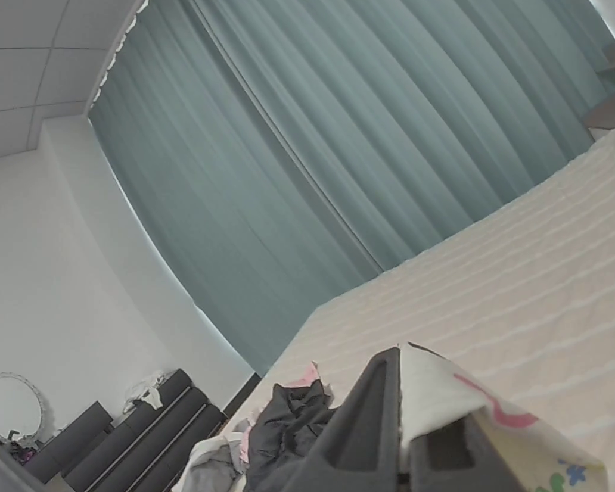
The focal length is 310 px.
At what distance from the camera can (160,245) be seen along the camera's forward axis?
104.98 inches

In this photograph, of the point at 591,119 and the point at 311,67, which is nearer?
the point at 591,119

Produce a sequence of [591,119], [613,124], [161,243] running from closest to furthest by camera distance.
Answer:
[613,124]
[591,119]
[161,243]

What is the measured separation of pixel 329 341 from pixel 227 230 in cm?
132.6

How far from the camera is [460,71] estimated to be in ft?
3.745

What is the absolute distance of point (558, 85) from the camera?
3.114 ft

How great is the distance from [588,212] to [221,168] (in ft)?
6.542

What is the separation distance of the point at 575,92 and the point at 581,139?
0.233m

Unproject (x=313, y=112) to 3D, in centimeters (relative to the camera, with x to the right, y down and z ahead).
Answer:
(0.9, -70.5, 157.2)

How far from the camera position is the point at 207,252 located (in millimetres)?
2430

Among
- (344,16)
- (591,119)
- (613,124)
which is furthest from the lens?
(344,16)

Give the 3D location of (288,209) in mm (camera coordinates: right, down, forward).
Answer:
(-120, -218, 1903)

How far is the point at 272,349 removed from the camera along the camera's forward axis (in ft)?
8.458

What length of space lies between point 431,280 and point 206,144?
170.2cm

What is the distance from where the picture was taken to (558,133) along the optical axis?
103.8 centimetres

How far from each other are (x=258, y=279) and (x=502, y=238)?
69.47 inches

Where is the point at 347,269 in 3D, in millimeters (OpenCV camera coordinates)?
(235, 144, 1873)

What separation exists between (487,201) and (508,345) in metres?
1.083

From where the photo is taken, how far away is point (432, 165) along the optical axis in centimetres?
139.2

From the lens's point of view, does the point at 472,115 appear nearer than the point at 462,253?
No

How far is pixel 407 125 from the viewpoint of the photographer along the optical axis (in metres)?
1.369

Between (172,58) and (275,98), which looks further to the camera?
(172,58)

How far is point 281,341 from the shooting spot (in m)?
2.481
